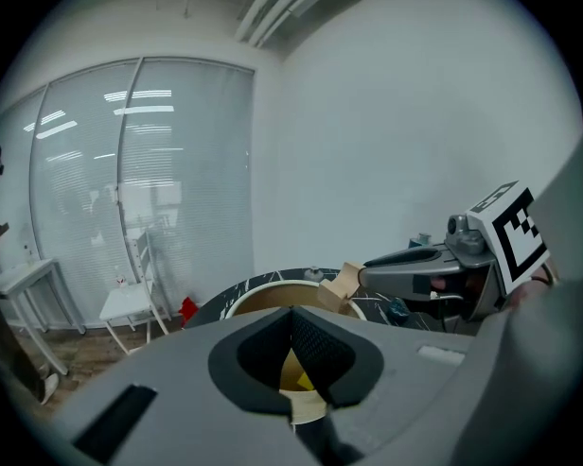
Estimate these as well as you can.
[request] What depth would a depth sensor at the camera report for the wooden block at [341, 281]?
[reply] 148 millimetres
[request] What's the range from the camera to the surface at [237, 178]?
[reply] 1138 millimetres
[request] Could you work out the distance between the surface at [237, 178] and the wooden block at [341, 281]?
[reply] 1235 millimetres
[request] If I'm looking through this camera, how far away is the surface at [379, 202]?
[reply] 599 millimetres
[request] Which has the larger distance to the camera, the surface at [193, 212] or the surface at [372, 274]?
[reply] the surface at [193, 212]
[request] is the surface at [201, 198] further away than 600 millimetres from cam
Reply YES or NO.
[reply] YES
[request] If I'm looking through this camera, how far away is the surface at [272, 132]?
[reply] 1090 millimetres
